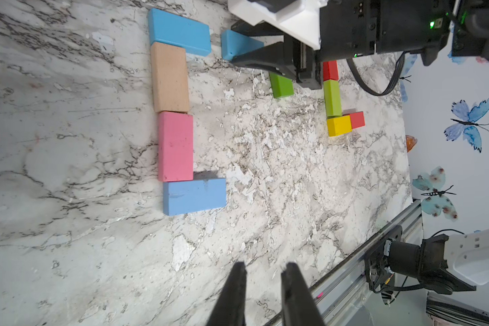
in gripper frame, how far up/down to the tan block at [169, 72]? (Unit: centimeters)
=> Up 4.8 cm
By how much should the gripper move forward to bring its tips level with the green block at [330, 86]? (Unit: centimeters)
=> 33.6 cm
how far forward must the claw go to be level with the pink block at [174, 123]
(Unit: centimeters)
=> 13.2 cm
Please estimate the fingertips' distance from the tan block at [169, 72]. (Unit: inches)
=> 7.4 in
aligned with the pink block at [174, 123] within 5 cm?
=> No
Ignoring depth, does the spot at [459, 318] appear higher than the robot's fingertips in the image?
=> No
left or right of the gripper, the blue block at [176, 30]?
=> Left
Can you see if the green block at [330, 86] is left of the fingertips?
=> No
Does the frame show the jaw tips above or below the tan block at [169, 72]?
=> Below
